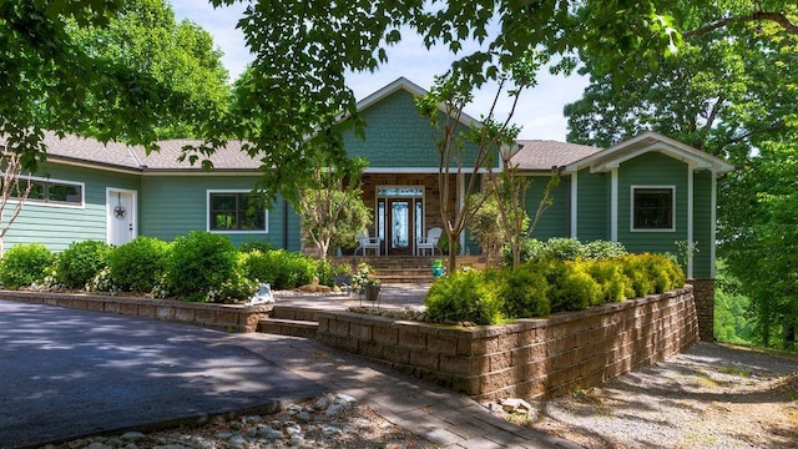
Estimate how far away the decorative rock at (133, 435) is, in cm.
323.7
